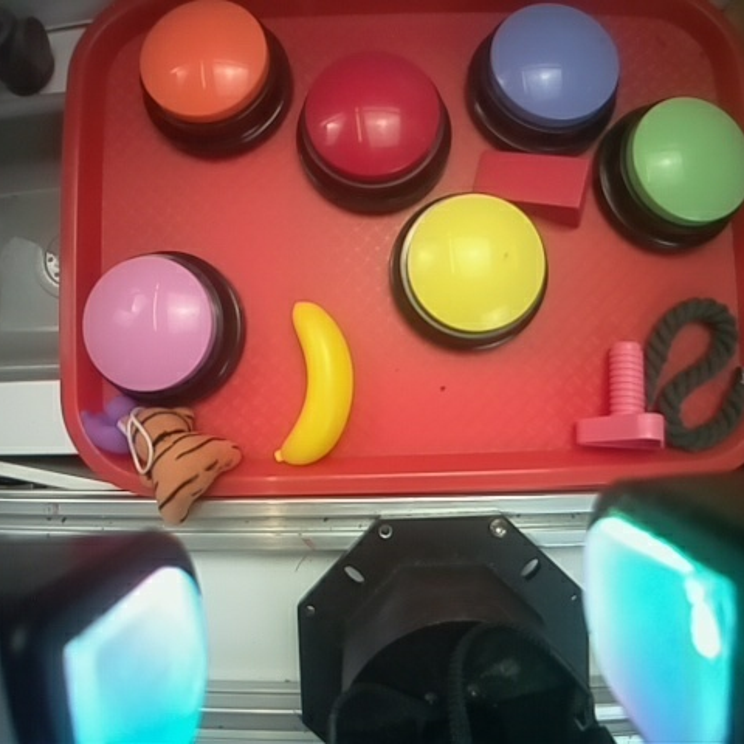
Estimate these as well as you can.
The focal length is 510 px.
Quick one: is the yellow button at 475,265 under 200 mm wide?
yep
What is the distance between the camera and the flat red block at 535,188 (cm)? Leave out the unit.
28
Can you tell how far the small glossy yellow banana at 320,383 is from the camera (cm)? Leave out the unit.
27
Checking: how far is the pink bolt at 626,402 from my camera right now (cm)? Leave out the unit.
28
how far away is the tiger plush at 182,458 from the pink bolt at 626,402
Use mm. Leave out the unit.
237
